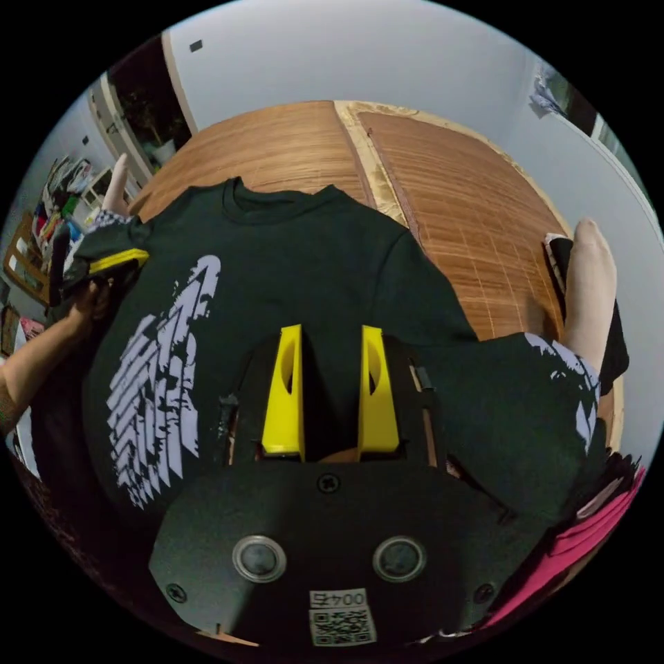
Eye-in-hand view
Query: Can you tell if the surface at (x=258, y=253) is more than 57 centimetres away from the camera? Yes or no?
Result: No.
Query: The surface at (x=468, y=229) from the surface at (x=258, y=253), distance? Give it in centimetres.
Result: Estimated: 33.9 centimetres.
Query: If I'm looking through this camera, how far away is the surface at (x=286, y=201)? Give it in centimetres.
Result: It's roughly 26.0 centimetres from the lens.
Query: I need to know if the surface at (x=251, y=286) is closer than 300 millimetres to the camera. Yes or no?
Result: Yes.
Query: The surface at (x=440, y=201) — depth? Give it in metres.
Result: The camera is 0.272 metres from the surface at (x=440, y=201).
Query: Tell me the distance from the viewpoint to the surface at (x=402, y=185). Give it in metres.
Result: I'd estimate 0.284 metres.
